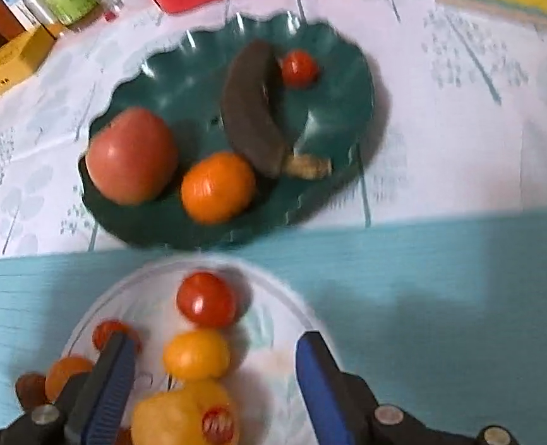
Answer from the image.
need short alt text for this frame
A gripper over a white plate of small round fruit, with more fruit in a dark green scalloped dish behind it.
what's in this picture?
Red, orange and yellow round fruits and an overripe banana are split between a dark green dish and a white plate, with two dark gripper fingers in the foreground.
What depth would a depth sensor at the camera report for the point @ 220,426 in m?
around 0.159 m
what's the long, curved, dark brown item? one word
Banana
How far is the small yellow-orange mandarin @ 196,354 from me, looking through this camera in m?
around 0.188 m
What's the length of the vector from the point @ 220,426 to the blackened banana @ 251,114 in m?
around 0.186 m
